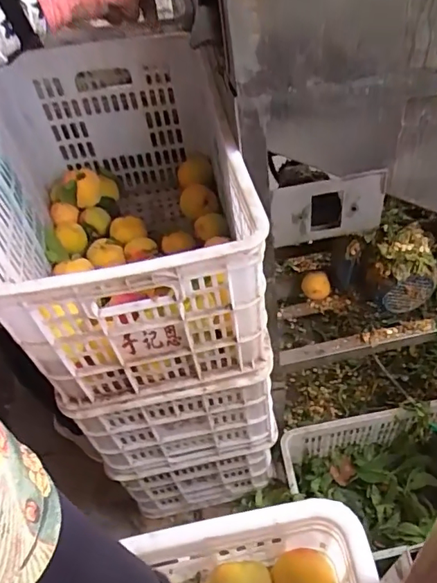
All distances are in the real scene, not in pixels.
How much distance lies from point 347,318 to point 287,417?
45.2cm

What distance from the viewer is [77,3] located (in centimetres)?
66.1

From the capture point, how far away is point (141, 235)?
947 millimetres

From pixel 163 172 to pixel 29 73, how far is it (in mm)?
270

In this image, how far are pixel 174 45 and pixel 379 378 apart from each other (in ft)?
3.565

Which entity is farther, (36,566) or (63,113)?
(63,113)

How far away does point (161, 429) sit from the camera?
0.882 metres

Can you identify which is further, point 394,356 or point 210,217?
point 394,356

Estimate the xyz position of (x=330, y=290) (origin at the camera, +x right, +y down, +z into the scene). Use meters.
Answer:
(0.285, 0.004, 1.238)

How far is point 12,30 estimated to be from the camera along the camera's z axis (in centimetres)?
64.0

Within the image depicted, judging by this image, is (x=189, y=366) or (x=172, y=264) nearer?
(x=172, y=264)

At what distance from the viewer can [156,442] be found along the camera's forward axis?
2.991 feet

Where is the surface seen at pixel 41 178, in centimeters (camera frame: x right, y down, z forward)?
(-31.1, -18.7, 101.5)

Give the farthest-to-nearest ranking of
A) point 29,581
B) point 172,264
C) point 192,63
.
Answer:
point 192,63, point 172,264, point 29,581

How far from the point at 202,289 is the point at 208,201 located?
0.371 metres

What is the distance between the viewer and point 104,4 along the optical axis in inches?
26.49

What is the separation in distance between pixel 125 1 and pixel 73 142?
372 millimetres

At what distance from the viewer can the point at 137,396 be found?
2.609 feet

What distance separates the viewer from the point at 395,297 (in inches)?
44.36

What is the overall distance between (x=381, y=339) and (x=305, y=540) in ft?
2.568

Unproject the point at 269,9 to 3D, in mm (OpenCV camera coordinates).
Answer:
(69, -329, 676)

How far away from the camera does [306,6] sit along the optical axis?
646 millimetres

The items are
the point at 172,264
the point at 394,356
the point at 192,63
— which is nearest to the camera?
the point at 172,264
